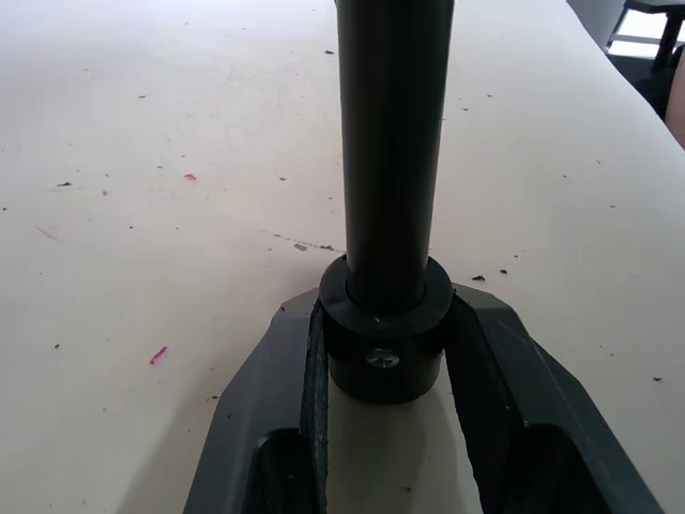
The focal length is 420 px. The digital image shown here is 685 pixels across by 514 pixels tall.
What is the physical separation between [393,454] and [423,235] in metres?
0.05

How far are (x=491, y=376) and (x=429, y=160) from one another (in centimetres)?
3.6

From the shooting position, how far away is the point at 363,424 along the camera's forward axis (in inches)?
3.77

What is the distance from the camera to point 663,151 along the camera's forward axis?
7.58 inches

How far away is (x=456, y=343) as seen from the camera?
85 millimetres

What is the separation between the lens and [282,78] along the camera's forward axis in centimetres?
23.1

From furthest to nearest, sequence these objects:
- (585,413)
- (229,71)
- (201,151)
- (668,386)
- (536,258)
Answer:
(229,71)
(201,151)
(536,258)
(668,386)
(585,413)

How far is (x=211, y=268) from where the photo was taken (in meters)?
0.13

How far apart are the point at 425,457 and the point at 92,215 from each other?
133 millimetres

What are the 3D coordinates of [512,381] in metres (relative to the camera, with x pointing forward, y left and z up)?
(0.064, -0.027, -0.019)

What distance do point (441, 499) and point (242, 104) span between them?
18.8 centimetres

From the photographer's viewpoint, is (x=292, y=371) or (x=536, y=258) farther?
(x=536, y=258)

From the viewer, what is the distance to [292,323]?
0.251ft

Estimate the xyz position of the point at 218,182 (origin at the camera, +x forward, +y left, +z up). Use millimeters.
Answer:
(164, 46, 28)

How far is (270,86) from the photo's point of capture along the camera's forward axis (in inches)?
8.79

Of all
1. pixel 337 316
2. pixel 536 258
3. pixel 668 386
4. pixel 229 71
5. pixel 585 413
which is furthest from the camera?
pixel 229 71

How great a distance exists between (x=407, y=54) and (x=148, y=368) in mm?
92

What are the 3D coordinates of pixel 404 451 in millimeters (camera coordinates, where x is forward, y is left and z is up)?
(92, -14, -43)

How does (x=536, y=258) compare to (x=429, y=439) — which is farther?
(x=536, y=258)

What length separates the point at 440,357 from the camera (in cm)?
9.1

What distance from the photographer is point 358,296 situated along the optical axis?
83 mm

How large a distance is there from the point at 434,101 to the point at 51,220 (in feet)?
0.46

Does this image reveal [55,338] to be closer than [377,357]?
No
